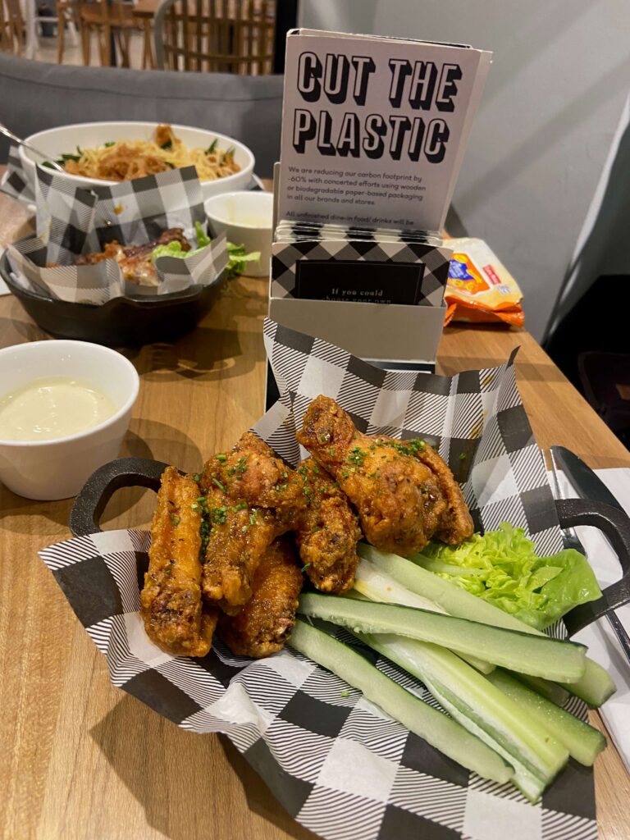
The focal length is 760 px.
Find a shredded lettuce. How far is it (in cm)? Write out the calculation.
Position in the image: (515, 574)
Opposite edges: (413, 558), (599, 596)
Apparent size = √((599 − 413)² + (596 − 558)²) = 190 px
Real size ≈ 8.7 cm
Depth = focal length × real size / apparent size = 760 × 8.7 / 190 = 34.8 cm
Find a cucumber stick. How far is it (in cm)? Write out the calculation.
Position in the image: (454, 634)
Opposite edges: (300, 599), (582, 664)
Apparent size = √((582 − 300)² + (664 − 599)²) = 289 px
Real size ≈ 12.3 cm
Depth = focal length × real size / apparent size = 760 × 12.3 / 289 = 32.3 cm
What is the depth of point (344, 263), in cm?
42.3
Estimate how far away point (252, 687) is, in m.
0.313
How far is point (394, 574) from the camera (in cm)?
35.7
